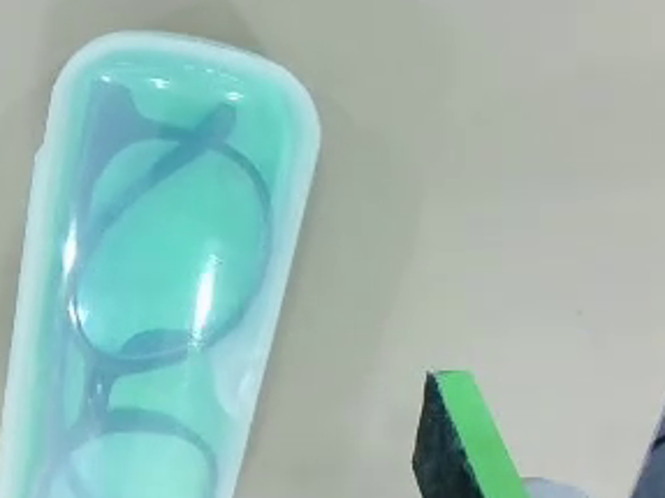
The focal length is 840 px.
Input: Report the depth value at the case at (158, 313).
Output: It's roughly 19.4 cm from the lens.
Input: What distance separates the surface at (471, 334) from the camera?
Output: Somewhere near 24.0 cm.
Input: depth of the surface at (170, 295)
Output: It's 19.3 cm away.
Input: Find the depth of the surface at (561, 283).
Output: The depth is 24.1 cm.
